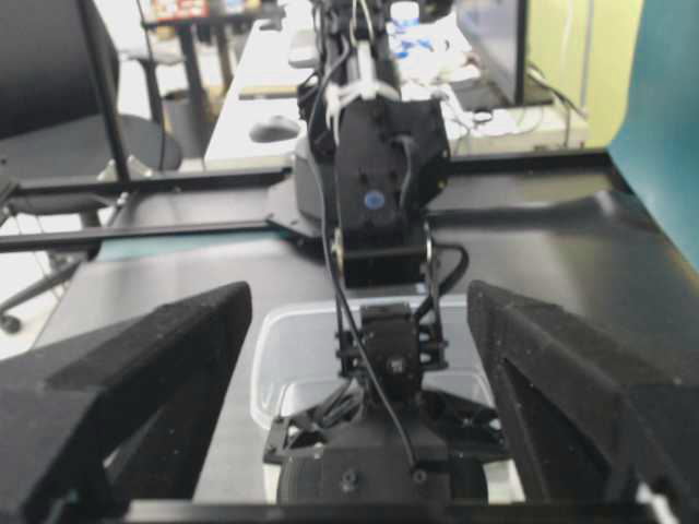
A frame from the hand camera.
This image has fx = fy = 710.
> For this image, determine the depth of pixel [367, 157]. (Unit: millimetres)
It's 431 mm away.
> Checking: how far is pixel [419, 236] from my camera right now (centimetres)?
I'd estimate 41.6 cm.
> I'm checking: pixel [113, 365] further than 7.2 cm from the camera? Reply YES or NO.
YES
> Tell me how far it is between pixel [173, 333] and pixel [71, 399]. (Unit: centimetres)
Close to 2.9 cm.
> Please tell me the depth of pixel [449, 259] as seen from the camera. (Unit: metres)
0.738 m, roughly.
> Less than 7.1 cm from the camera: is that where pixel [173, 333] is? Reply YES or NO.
NO
